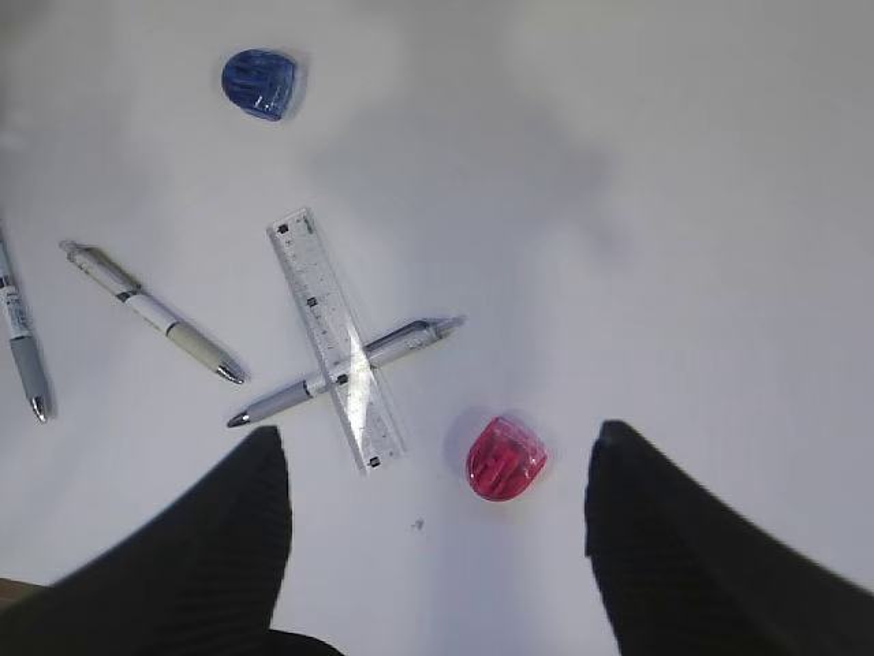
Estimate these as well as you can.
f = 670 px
Query: How wide must the gripper open to fit around the pink sharpener?
A: 80 millimeters
B: 17 millimeters
C: 37 millimeters
Result: C
Query: What's the spatial distance between the pink sharpener @ (505, 458) and the grey pen @ (291, 397)?
A: 67 millimeters
B: 129 millimeters
Result: B
